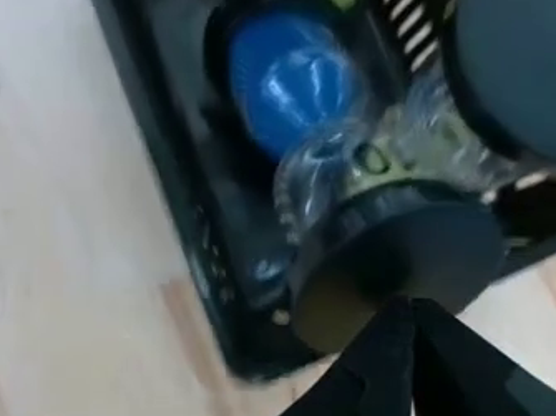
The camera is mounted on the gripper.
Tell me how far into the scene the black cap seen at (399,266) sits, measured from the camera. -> Approx. 11.0 cm
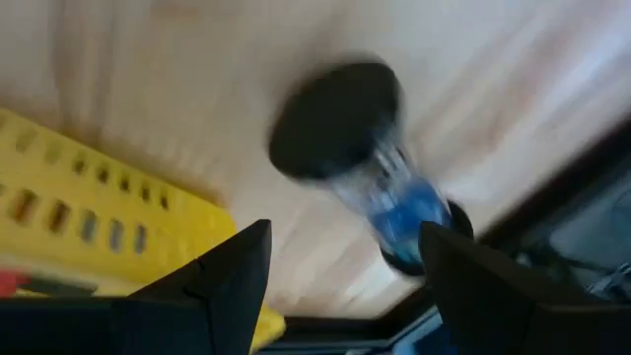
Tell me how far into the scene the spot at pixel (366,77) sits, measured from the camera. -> Approx. 11.9 cm
